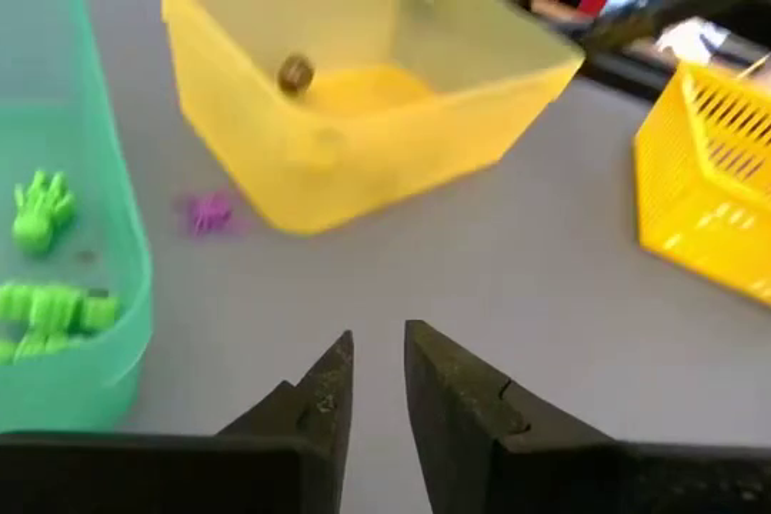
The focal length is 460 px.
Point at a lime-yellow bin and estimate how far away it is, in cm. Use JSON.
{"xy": [441, 70], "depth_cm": 30.2}
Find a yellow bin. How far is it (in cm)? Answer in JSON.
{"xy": [698, 200], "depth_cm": 22.7}
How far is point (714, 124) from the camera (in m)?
0.320
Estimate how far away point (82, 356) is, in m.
0.098
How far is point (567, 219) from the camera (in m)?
0.263
